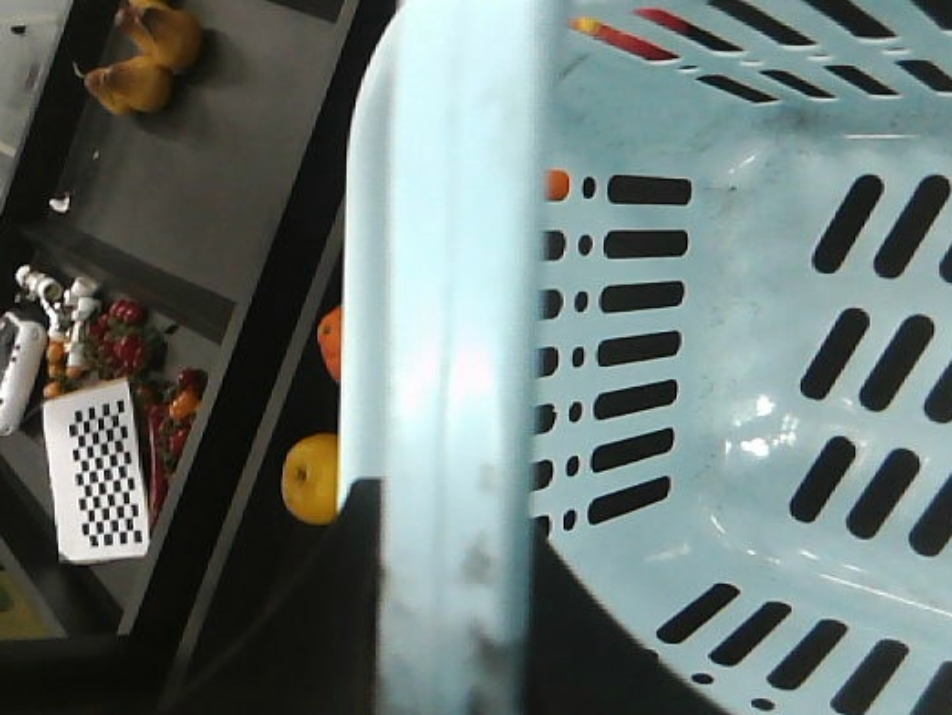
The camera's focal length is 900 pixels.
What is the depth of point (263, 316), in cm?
92.8
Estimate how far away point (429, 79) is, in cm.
8.6
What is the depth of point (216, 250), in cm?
109.1
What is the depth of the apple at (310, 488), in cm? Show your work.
Real size ≈ 7.5 cm
Endpoints: (310, 436), (310, 522)
Size in pixels = 522 - 436 = 86 px
Distance = focal length · real size / size in pixels = 900 · 7.5 / 86 = 78.5 cm
